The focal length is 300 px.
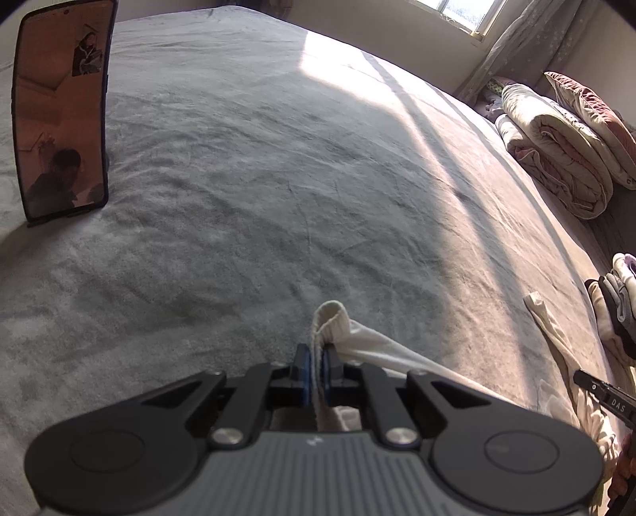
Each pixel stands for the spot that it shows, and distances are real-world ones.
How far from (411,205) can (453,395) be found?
269 millimetres

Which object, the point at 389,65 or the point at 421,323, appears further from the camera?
the point at 389,65

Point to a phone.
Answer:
(61, 110)

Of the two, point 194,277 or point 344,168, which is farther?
point 344,168

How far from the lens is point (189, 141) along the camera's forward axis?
0.25 meters

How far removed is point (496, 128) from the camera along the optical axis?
3.515ft

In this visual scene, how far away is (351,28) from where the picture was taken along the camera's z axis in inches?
66.59

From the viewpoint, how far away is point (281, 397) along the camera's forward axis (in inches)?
3.71

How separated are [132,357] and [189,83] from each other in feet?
1.27

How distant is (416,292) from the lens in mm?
235

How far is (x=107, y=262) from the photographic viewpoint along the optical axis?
15.6 cm

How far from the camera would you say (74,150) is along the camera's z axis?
0.470 ft

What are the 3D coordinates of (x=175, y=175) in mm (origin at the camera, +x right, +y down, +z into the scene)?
(-115, -87, 217)

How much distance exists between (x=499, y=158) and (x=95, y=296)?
0.94 metres

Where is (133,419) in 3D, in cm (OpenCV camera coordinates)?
(-4.6, 3.6, 6.0)

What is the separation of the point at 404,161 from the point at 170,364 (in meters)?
0.38

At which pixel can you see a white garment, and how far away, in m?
[381, 349], 0.168 m

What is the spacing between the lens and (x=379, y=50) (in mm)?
1782

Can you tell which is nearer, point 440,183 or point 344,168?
point 344,168
